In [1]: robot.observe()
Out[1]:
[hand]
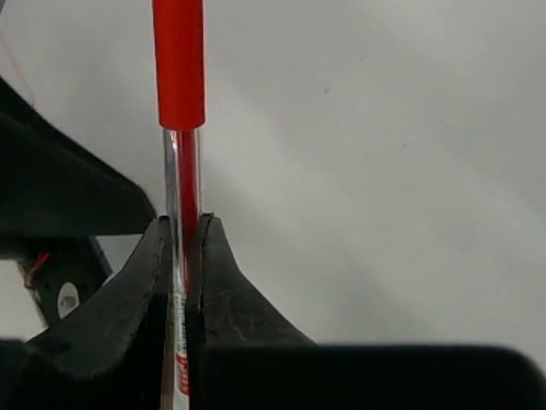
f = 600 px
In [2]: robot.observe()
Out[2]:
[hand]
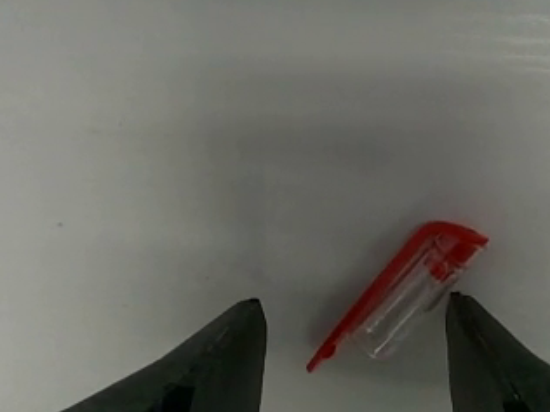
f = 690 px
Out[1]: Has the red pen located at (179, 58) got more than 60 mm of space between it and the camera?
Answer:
yes
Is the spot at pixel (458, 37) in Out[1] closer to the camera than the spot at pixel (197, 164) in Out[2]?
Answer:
no
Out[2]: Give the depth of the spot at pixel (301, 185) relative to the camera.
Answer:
around 152 mm
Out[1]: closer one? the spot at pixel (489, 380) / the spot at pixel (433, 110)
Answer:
the spot at pixel (489, 380)
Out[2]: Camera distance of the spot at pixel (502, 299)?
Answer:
around 143 mm
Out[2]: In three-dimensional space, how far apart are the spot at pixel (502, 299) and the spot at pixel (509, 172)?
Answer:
around 28 mm
